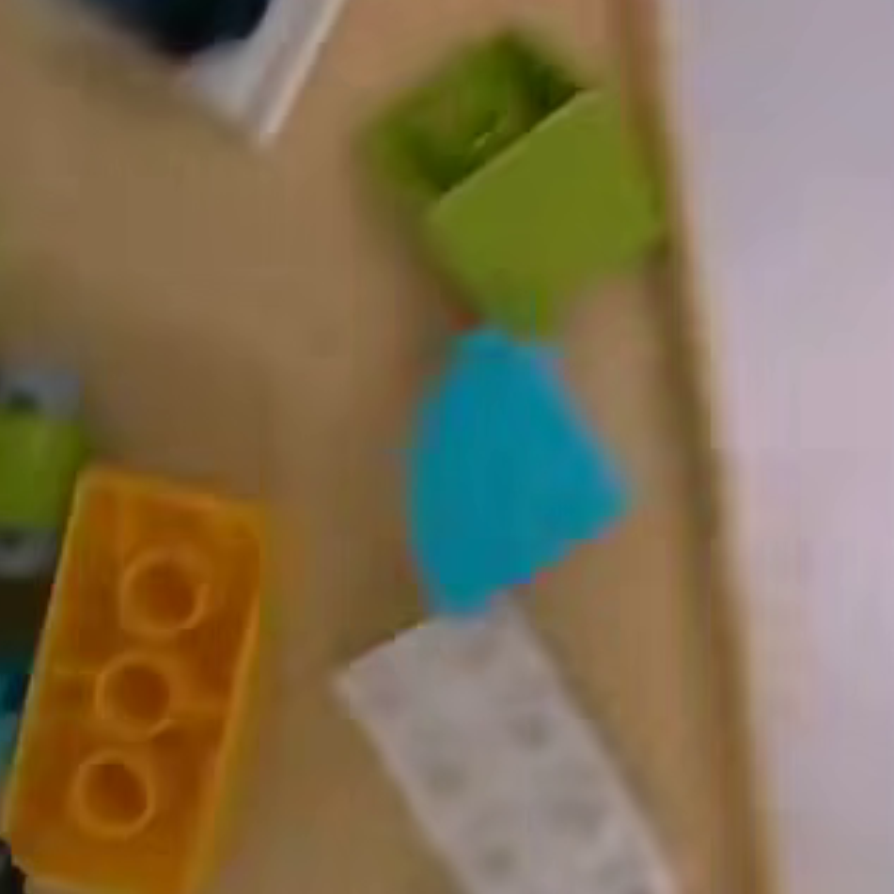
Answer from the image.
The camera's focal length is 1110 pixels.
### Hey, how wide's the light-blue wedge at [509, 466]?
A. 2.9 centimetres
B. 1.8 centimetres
A.

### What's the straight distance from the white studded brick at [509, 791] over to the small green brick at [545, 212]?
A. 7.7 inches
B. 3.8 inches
B.

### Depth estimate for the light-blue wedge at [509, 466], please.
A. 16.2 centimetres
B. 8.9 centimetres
A.

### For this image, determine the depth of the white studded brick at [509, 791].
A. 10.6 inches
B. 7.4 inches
B.

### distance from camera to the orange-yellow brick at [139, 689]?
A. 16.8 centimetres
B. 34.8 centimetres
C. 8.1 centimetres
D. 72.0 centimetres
A.

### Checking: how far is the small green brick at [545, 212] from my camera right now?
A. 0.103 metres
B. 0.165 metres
B.

